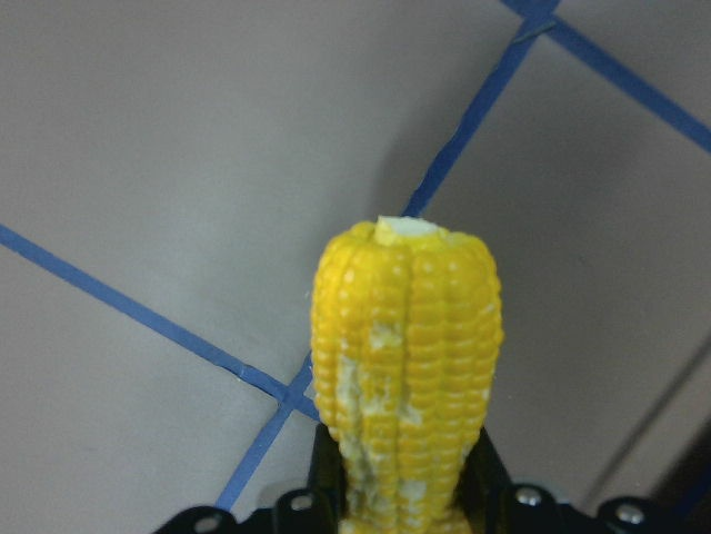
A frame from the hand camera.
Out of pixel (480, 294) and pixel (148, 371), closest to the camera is pixel (480, 294).
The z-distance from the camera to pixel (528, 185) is 0.28 metres.
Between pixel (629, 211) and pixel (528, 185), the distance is 0.06 metres.
